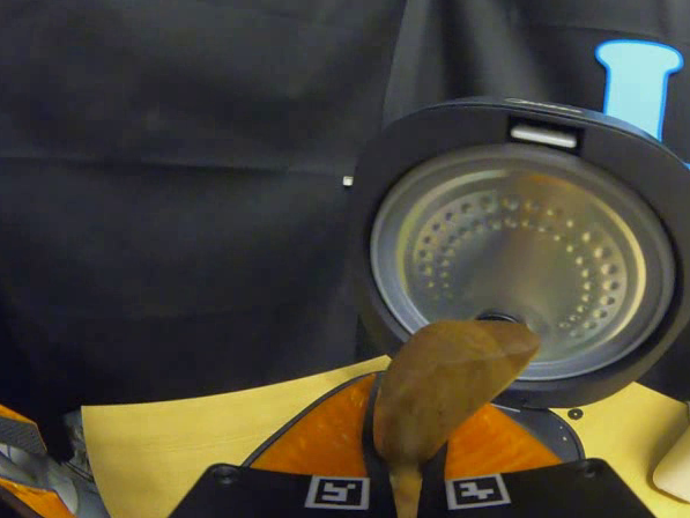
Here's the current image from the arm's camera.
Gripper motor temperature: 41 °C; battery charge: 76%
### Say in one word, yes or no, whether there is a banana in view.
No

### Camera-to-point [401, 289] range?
~28.6 centimeters

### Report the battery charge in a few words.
76% charge

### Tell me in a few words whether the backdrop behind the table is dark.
Yes, it's black.

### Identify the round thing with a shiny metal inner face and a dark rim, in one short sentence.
It is the open lid of a cooker, probably a rice cooker.

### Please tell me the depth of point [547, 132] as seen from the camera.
~15.2 centimeters

